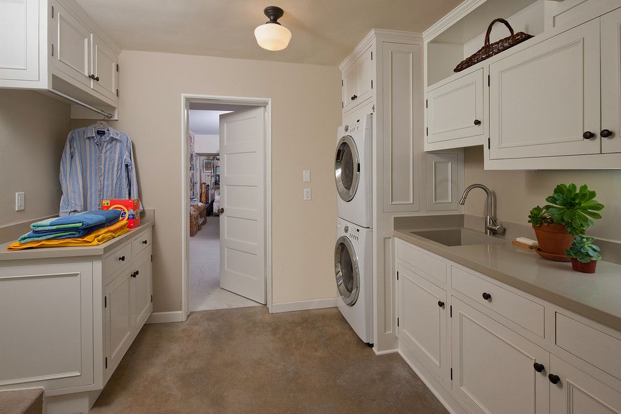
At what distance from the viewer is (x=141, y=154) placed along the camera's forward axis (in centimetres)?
275

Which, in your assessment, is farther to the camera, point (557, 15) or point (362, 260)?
point (362, 260)

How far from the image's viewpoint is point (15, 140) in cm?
197

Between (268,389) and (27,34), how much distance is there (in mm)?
2439

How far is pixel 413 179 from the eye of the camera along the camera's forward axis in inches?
92.6

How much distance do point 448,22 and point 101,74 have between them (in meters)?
2.51

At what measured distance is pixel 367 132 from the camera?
2.30 metres

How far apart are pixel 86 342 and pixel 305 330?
5.12 feet

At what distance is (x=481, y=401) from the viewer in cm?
147

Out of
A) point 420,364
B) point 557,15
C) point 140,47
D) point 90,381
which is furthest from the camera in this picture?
point 140,47

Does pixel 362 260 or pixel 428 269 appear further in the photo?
pixel 362 260

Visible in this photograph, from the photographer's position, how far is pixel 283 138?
118 inches

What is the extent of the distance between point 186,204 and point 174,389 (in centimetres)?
152

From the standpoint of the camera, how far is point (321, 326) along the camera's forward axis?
9.09 ft

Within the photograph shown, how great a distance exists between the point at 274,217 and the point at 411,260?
139 centimetres

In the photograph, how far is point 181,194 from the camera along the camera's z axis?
284 cm

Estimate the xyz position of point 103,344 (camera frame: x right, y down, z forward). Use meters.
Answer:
(-1.15, 0.77, 1.76)

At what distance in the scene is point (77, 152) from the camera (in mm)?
2404

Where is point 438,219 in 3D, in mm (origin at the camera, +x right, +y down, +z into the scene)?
(962, 97, 2385)

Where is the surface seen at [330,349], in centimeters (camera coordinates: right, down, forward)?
(15, 108, 241)

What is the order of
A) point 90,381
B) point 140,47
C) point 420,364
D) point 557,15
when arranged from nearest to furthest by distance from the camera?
point 557,15
point 90,381
point 420,364
point 140,47

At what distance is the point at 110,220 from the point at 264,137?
1.52 m

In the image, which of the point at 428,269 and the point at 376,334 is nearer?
the point at 428,269
